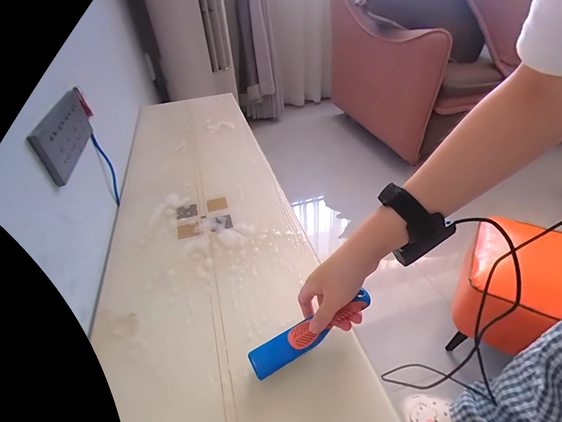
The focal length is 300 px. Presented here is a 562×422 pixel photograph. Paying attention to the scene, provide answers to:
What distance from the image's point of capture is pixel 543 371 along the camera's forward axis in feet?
1.575

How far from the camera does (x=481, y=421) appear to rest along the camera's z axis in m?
0.598

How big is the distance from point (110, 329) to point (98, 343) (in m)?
0.021

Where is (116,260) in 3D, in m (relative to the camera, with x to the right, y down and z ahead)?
(-0.279, 0.083, 0.512)

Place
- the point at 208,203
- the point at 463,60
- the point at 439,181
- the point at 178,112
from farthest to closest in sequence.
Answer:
the point at 463,60 → the point at 178,112 → the point at 208,203 → the point at 439,181

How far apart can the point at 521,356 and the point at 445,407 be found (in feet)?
0.675

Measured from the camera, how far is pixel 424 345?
959 mm

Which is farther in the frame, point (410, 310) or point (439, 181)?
point (410, 310)

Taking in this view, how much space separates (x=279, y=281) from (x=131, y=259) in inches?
10.17

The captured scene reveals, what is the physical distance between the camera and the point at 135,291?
455mm

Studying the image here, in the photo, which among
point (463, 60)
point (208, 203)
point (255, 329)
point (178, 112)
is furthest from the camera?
point (463, 60)

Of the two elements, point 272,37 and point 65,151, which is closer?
point 65,151

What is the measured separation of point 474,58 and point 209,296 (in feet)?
5.368

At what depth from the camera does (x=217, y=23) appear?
4.873 ft

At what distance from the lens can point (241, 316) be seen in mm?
420

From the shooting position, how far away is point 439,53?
44.19 inches

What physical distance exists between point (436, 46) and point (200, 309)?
47.77 inches

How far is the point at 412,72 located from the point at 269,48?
1.100 meters

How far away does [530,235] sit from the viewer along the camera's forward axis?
30.89 inches

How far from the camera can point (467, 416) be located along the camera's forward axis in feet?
2.027

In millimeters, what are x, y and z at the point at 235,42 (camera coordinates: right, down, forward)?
(-261, -968, 1741)

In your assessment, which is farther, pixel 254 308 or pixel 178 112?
pixel 178 112

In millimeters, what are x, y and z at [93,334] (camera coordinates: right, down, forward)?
(-247, 164, 401)
